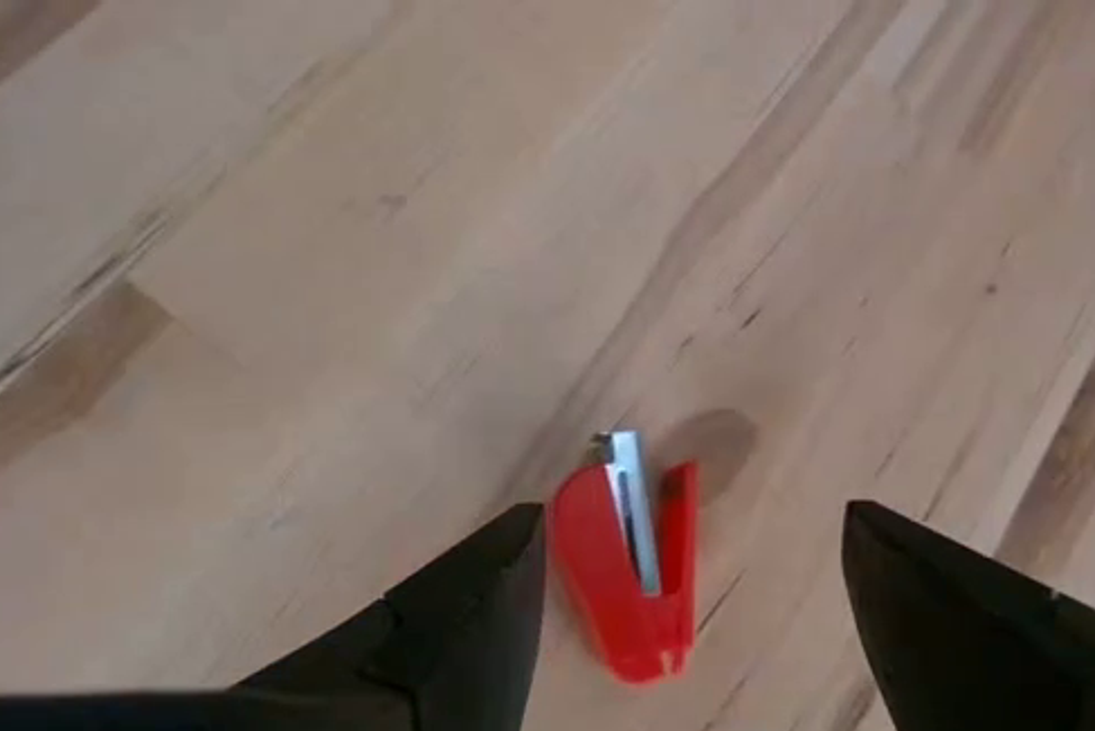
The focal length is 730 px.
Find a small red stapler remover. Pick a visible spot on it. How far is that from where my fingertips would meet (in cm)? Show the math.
Where the fingertips would meet: pixel (709, 535), depth ≈ 10.9 cm
Small red stapler remover: pixel (626, 563), depth ≈ 12.9 cm
Forward = object depth − fingertip depth = 12.9 − 10.9 = 2.0 cm
Right of the fingertips ≈ -1.3 cm
Down from the fingertips ≈ 0.9 cm
Straight-line distance = √(forward² + right² + down²) = √(2.0² + (-1.3)² + 0.9²) = 2.5 cm
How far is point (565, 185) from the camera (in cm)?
16.0
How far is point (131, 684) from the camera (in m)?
0.12
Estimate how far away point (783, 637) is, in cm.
14.7
